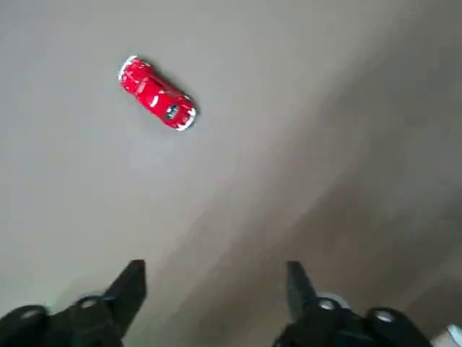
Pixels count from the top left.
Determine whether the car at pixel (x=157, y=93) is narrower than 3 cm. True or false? false
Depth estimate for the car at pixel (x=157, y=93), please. About 366 mm from the camera.
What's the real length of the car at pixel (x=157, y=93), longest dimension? About 119 mm.
